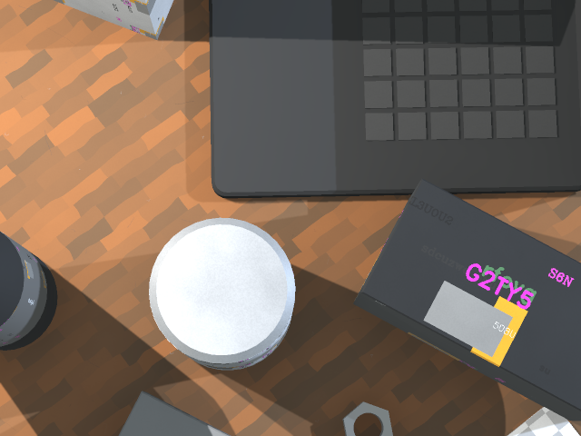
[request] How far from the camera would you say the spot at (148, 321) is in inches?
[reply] 33.0 inches
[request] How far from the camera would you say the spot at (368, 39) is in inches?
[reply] 33.5 inches
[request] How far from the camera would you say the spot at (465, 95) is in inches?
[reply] 33.3 inches
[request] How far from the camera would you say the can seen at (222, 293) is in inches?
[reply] 28.8 inches
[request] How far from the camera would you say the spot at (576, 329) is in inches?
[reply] 30.1 inches
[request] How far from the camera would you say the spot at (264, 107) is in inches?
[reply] 33.3 inches
